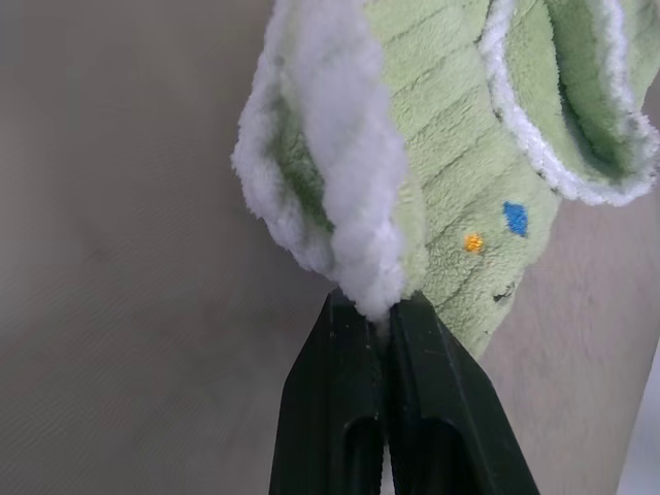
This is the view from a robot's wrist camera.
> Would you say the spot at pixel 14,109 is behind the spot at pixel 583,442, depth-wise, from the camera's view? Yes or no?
no
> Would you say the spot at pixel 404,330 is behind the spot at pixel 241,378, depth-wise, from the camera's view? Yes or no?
no
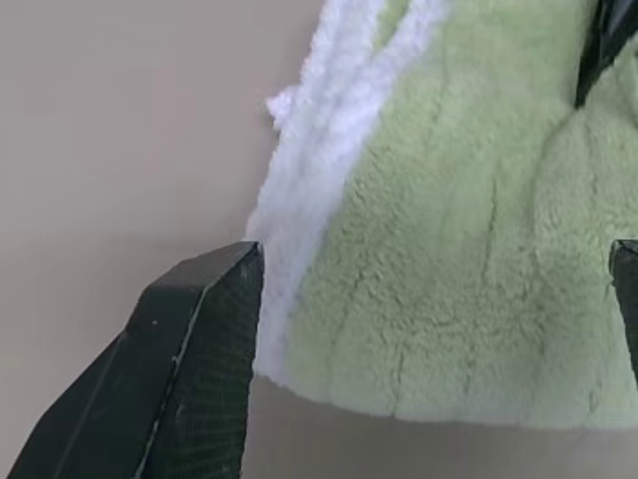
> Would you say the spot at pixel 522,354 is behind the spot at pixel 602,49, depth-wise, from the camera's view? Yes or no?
no
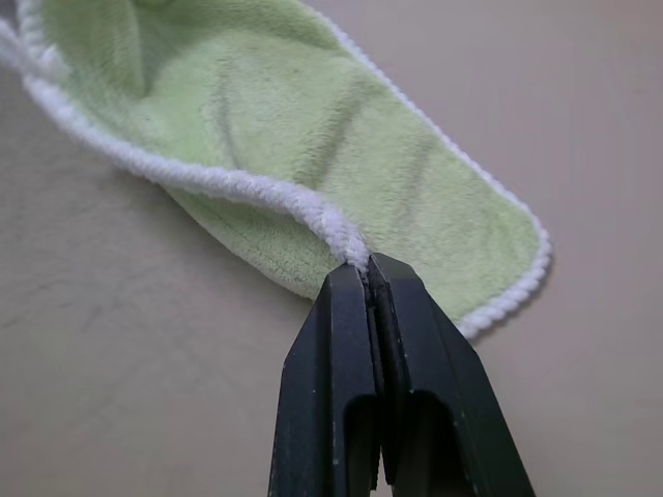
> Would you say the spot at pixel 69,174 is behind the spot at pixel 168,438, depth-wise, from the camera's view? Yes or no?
yes
